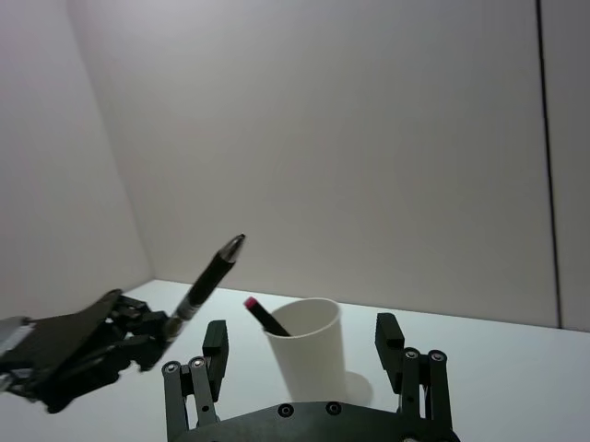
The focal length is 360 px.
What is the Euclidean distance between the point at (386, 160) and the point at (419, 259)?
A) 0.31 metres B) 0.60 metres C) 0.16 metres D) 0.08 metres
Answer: C
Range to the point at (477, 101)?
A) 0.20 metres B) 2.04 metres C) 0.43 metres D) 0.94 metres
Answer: C
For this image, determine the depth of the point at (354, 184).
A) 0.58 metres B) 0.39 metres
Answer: A
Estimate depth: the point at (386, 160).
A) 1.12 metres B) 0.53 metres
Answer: B
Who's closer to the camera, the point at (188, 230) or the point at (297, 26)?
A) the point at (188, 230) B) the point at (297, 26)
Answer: B
